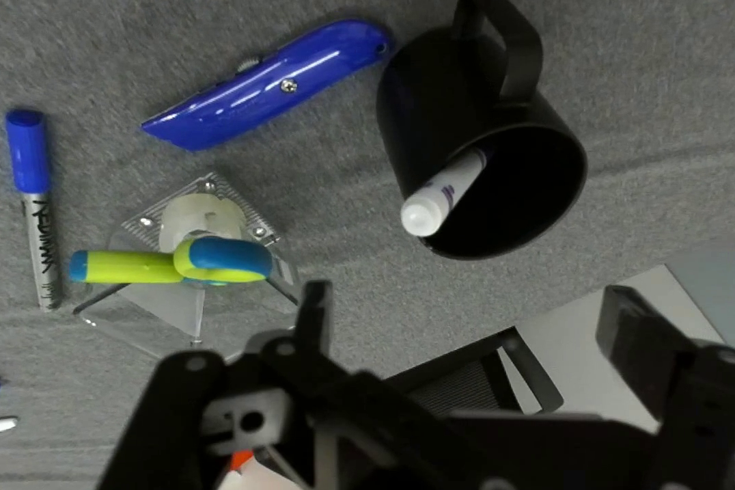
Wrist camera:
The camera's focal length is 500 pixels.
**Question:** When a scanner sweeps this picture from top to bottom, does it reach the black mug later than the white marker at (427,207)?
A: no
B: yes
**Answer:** A

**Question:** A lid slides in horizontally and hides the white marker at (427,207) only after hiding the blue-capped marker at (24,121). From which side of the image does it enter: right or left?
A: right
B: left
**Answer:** B

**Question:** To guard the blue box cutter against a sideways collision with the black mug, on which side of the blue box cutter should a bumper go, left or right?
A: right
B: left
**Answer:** A

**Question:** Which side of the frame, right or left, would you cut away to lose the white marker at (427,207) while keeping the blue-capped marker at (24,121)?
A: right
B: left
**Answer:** A

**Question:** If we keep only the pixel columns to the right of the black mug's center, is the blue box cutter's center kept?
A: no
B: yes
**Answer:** A

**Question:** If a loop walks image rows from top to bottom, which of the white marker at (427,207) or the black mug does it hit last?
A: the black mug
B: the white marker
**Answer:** B

